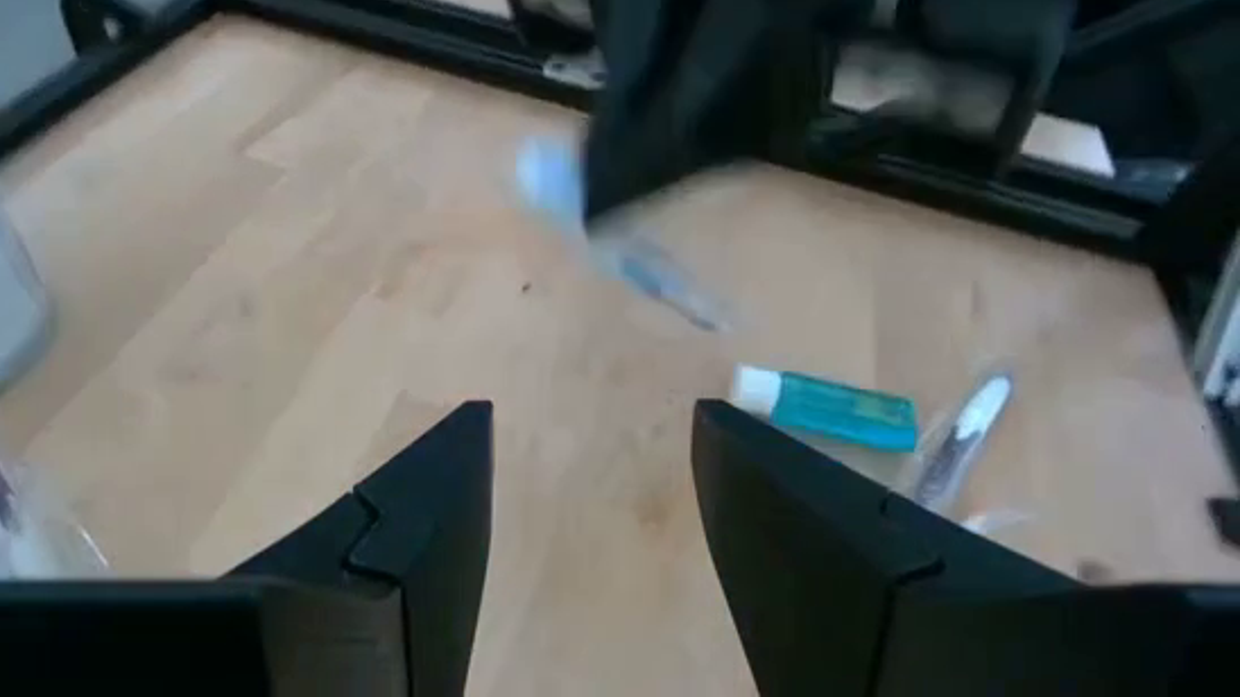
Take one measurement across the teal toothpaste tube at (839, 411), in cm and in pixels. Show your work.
True size: about 9.2 cm
Edge pixels: (734, 388), (917, 429)
Size in pixels = sqrt((917 - 734)^2 + (429 - 388)^2) = 188 px
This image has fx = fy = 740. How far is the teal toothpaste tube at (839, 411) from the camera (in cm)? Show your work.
Depth = focal length * true size / size in pixels = 740 * 9.2 / 188 = 36.2 cm
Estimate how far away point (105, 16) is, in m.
0.54
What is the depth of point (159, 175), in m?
0.46
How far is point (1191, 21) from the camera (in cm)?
40.0
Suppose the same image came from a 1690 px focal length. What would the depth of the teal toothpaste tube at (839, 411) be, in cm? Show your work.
Depth = focal length * true size / size in pixels = 1690 * 9.2 / 188 = 82.7 cm
